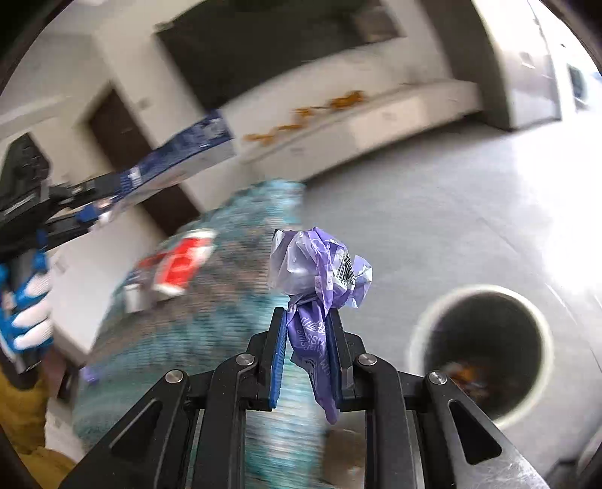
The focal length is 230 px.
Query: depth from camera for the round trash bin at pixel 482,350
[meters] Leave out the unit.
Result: 0.347
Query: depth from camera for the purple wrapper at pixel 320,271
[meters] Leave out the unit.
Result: 0.104
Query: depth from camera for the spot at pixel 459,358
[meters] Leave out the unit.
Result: 0.375
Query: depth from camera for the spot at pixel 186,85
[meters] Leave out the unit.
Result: 1.089
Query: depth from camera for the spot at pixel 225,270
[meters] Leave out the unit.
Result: 0.317
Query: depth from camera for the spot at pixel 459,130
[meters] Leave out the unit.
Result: 1.271
